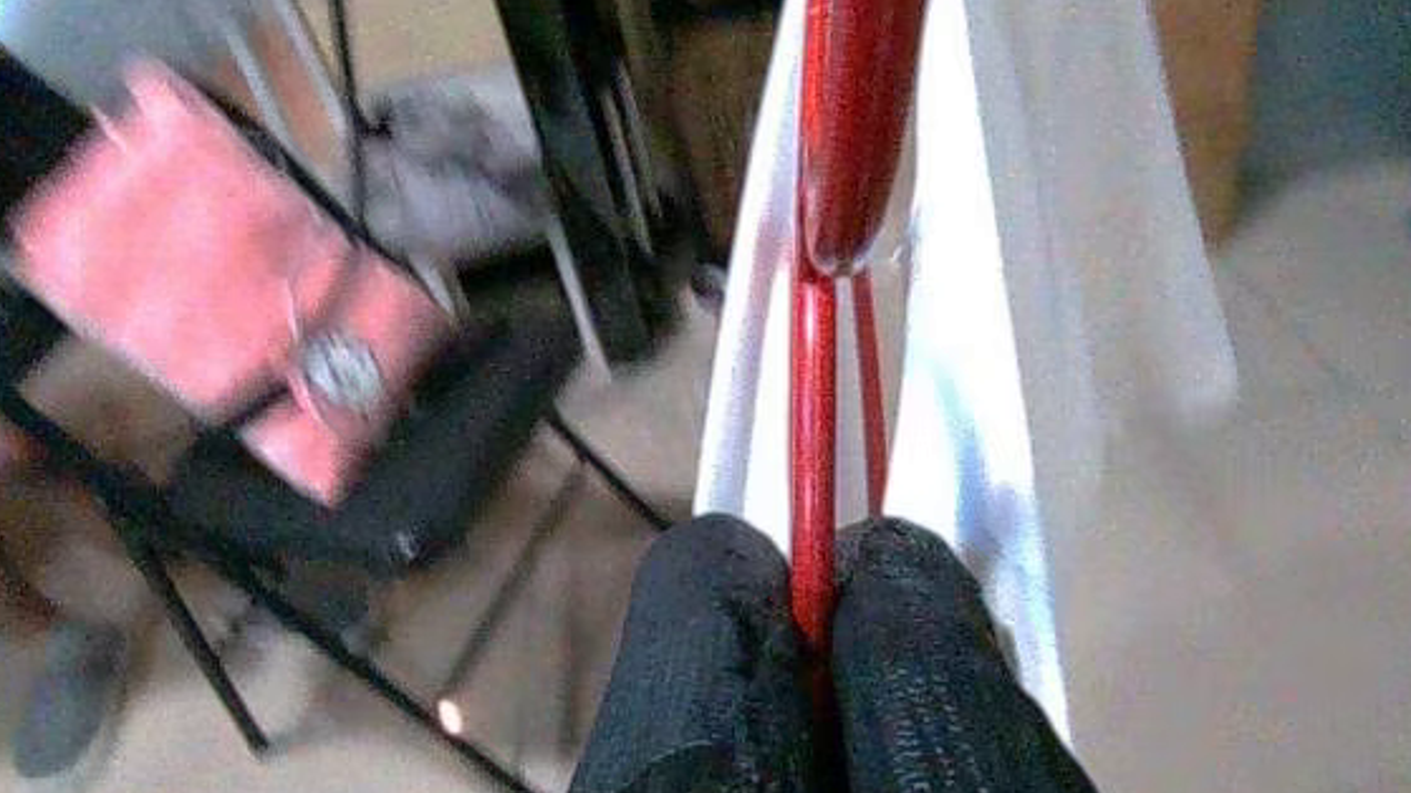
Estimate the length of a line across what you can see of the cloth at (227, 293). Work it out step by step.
True span ≈ 21.4 cm
Endpoints: (157, 380), (307, 196)
Span in pixels = √((307 − 157)² + (380 − 196)²) = 237 px
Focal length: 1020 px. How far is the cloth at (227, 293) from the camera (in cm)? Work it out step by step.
Distance from the camera = focal length × true span ÷ span in pixels = 1020 × 21.4 ÷ 237 = 92.1 cm
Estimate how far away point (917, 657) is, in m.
0.069
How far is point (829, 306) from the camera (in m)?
0.095
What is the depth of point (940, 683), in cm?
6.7
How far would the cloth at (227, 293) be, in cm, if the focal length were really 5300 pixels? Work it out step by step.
Distance from the camera = focal length × true span ÷ span in pixels = 5300 × 21.4 ÷ 237 = 478.6 cm
